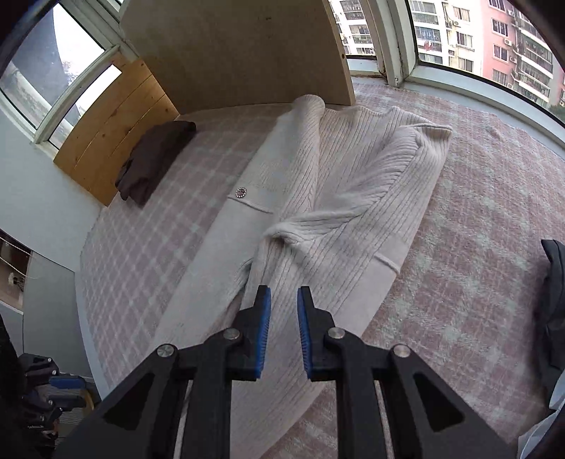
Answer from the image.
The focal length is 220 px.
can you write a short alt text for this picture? a robot gripper reaches over a ribbed knit garment laid out on a checked surface by a window.
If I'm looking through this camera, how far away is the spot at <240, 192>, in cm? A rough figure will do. 23cm or so.
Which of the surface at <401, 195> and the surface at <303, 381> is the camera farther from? Farther: the surface at <401, 195>
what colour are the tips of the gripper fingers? the gripper fingertips are blue.
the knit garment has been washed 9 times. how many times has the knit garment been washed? 9 times
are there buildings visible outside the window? yes, there are
